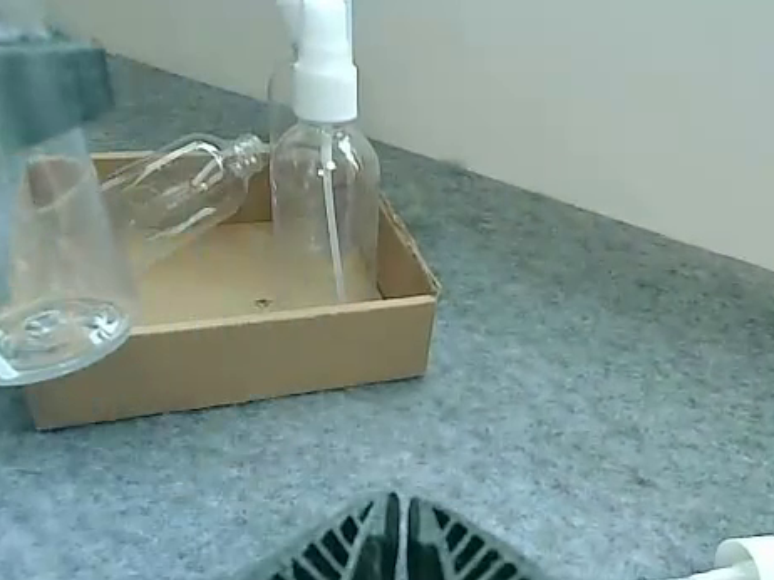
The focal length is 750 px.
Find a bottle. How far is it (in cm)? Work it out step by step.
Pixel: (324, 161)
Opposite edges: (275, 147), (371, 147)
Size in pixels = 371 − 275 = 96 px
Physical size ≈ 3.5 cm
Distance from the camera = focal length × physical size / size in pixels = 750 × 3.5 / 96 = 27.3 cm
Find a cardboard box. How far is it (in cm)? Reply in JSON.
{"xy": [211, 342], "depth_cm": 27.3}
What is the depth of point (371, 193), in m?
0.29
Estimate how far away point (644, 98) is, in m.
0.42
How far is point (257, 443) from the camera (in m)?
0.28
